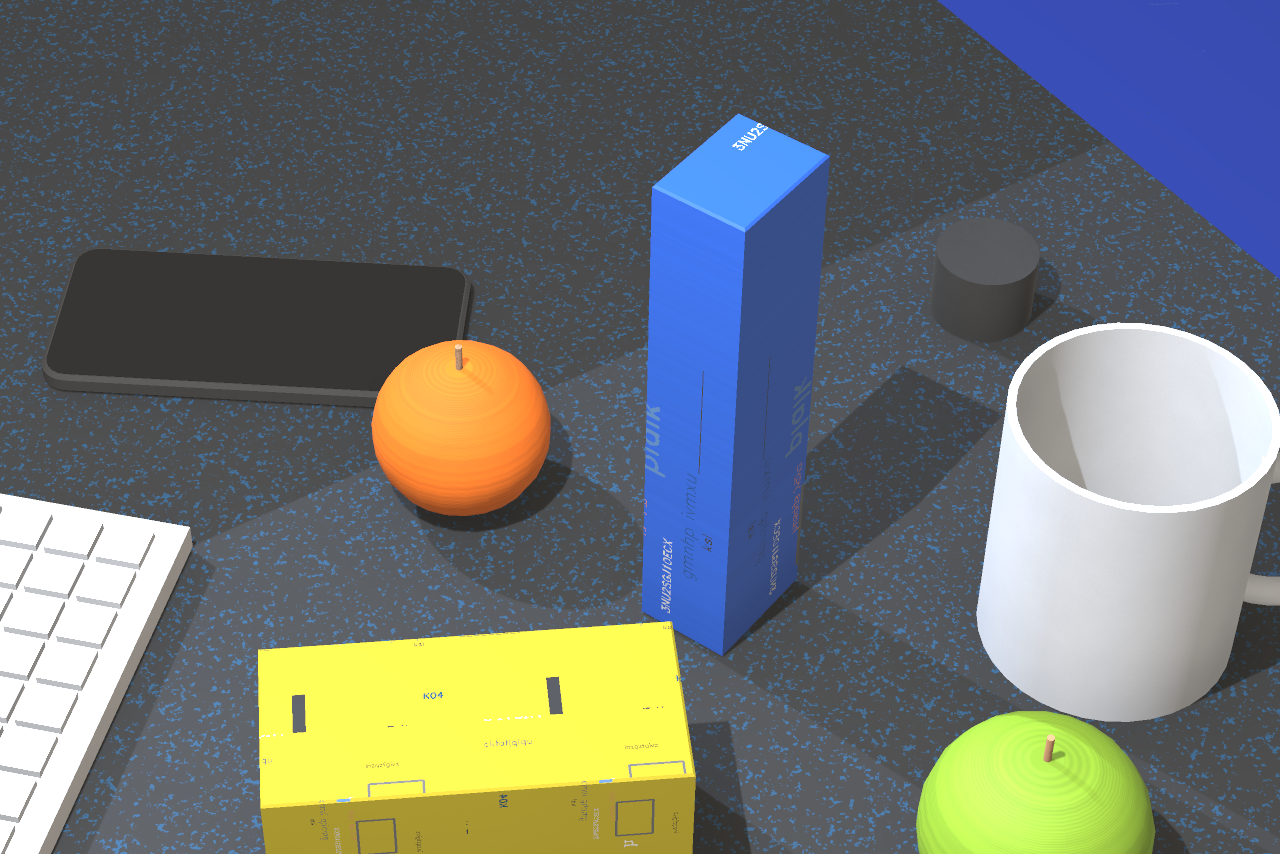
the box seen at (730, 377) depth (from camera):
91 cm.
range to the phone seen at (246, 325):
111 cm.
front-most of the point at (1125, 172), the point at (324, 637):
The point at (324, 637).
